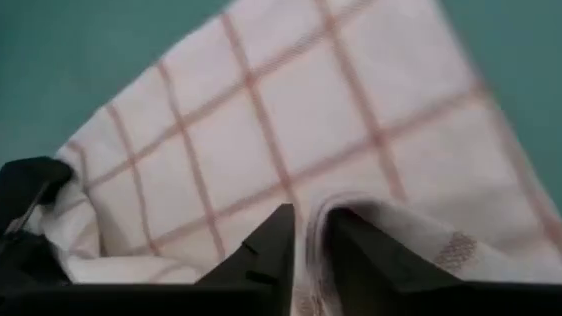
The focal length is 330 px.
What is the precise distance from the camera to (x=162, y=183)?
23.2 centimetres

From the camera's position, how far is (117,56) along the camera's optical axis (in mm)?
262

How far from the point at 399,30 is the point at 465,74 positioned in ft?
0.130

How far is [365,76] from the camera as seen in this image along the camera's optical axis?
0.573 ft

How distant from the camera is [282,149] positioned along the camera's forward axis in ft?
0.638

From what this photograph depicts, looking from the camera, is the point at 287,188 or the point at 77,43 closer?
the point at 287,188

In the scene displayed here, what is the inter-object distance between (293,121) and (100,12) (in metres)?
0.204

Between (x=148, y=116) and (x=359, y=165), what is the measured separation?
0.517ft

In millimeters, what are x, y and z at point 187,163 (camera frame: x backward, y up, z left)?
(-223, -4, 64)

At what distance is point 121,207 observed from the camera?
0.821 ft

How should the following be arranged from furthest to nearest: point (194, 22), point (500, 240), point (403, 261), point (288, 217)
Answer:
point (194, 22) → point (500, 240) → point (288, 217) → point (403, 261)

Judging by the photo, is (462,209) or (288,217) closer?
(288,217)

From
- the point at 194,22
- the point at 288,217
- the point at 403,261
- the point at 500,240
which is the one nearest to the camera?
the point at 403,261

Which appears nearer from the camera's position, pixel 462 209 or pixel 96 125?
pixel 462 209

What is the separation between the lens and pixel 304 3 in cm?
19.2

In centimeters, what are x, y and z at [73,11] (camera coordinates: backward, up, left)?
(-28.8, 12.9, 18.3)

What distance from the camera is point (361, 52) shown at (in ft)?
0.578

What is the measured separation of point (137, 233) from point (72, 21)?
199 millimetres

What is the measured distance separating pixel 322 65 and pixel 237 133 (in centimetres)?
6.7

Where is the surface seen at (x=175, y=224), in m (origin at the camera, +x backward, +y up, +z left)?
(-0.227, -0.047, 0.074)

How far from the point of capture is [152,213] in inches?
9.34

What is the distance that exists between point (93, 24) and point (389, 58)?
0.248 meters

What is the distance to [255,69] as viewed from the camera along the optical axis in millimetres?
204
